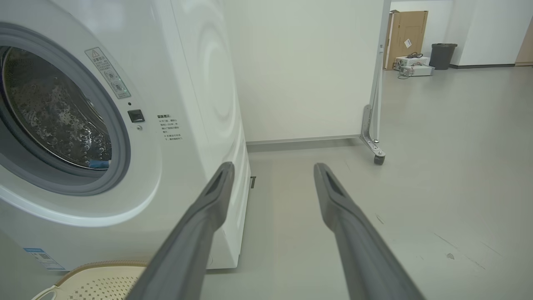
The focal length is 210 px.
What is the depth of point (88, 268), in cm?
43.1
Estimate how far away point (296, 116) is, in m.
0.931
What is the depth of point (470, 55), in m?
2.105
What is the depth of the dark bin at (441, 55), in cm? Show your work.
Actual size ≈ 22.8 cm
Edge pixels: (431, 54), (451, 57)
Apparent size = √((451 − 431)² + (57 − 54)²) = 20 px
Depth = focal length × actual size / apparent size = 210 × 22.8 / 20 = 239.4 cm
